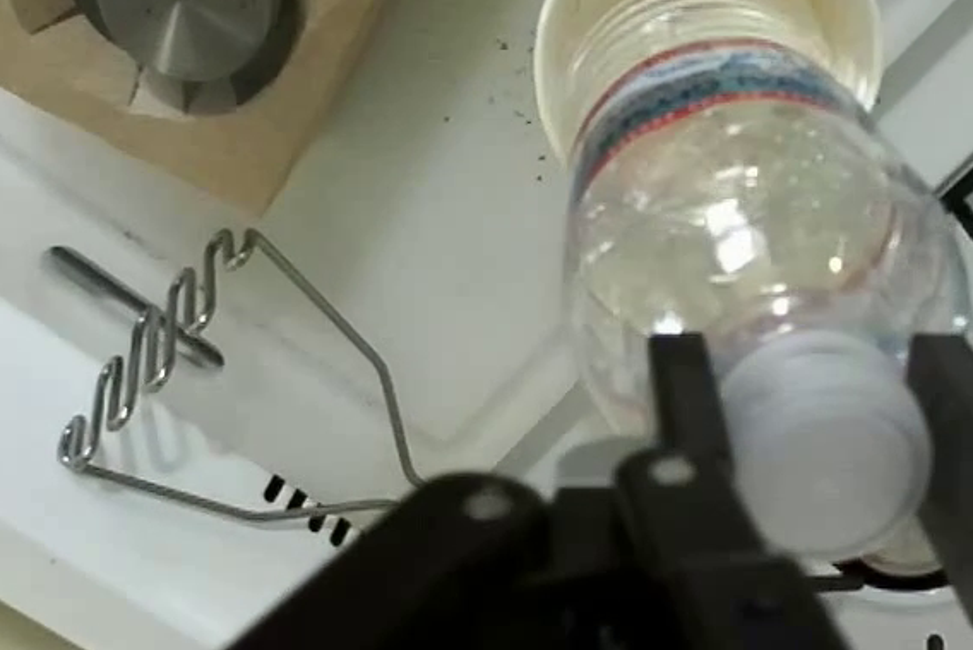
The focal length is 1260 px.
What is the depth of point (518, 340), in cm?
48.0
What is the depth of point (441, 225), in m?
0.457
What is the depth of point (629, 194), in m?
0.206
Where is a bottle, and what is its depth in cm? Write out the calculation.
Position in the image: (759, 237)
Edges: (567, 265), (964, 289)
Span in the image = √((964 - 567)² + (289 - 265)²) = 398 px
Actual span ≈ 6.3 cm
Distance from the camera = focal length · actual span / span in the image = 1260 · 6.3 / 398 = 19.9 cm
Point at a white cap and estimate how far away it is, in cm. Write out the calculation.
Position in the image: (828, 426)
Edges: (812, 332), (848, 557)
Span in the image = √((848 - 812)² + (557 - 332)²) = 228 px
Actual span ≈ 2.9 cm
Distance from the camera = focal length · actual span / span in the image = 1260 · 2.9 / 228 = 16.0 cm
